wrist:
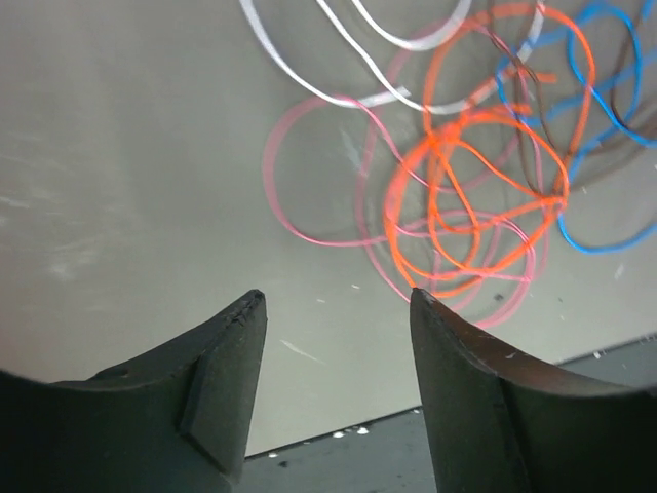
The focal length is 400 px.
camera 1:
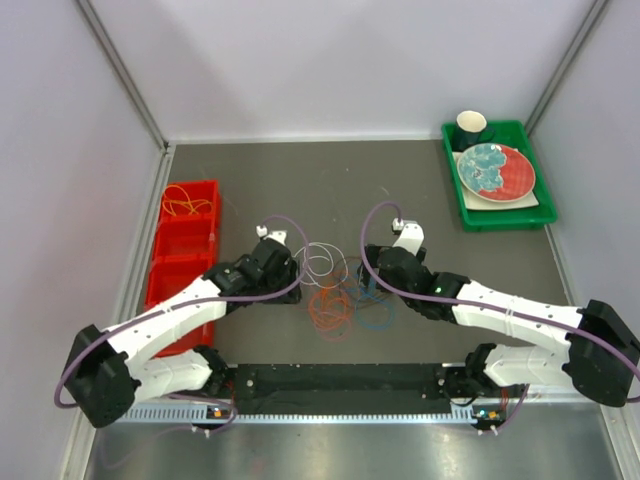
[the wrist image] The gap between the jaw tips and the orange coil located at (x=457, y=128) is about 121 mm.
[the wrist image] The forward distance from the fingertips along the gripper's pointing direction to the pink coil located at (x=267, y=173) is 72 mm.
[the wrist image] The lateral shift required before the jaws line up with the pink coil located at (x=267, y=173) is 34 mm to the left.
